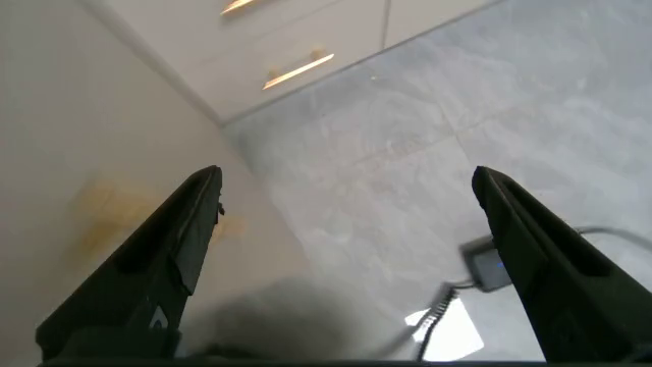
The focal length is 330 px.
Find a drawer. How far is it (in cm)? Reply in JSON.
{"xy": [340, 30], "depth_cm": 68.1}
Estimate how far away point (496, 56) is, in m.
0.88
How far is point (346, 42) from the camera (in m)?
0.73
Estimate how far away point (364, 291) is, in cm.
78.5
